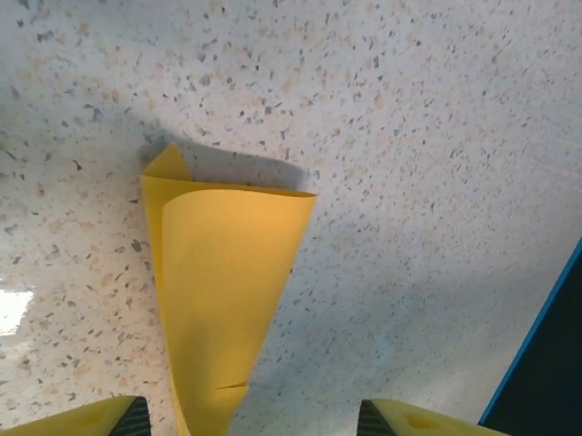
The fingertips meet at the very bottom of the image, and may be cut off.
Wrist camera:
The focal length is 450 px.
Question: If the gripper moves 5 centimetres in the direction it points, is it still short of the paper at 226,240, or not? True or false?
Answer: true

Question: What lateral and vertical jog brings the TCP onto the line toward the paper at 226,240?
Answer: left: 1.1 centimetres, up: 0.3 centimetres

